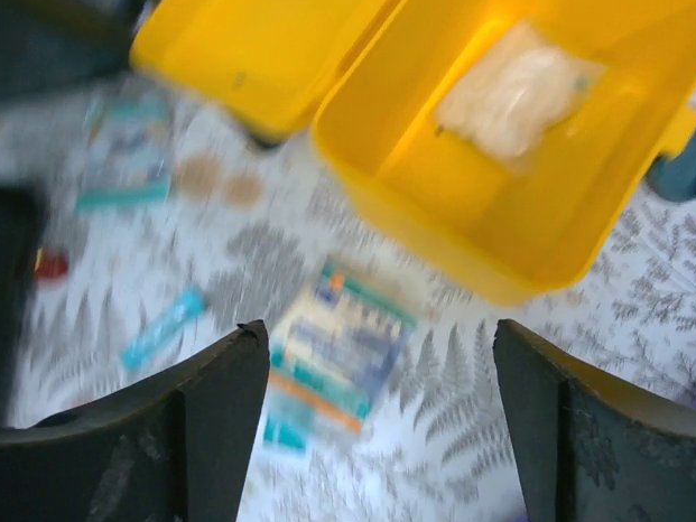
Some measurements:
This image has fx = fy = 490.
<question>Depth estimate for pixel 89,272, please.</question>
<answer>39.7cm</answer>
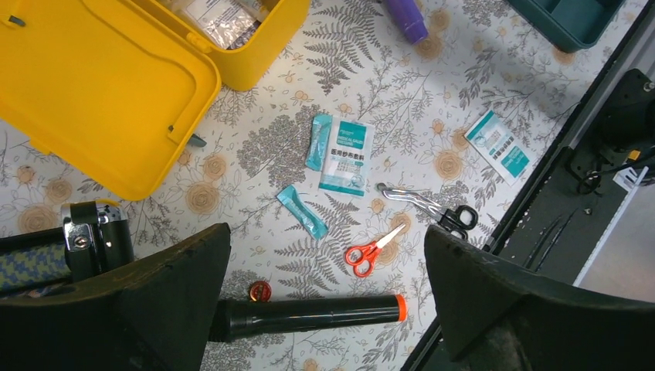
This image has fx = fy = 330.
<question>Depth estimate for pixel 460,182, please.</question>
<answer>45.9cm</answer>
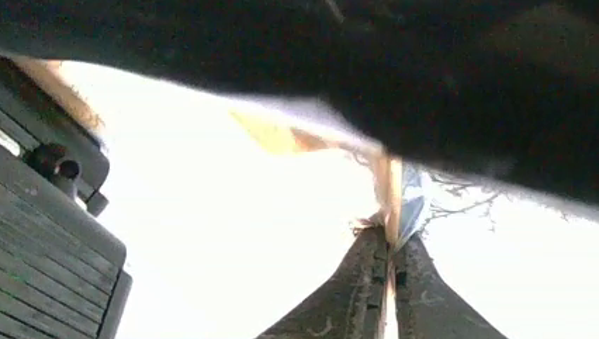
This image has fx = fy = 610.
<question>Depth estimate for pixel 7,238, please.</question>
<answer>18.7cm</answer>
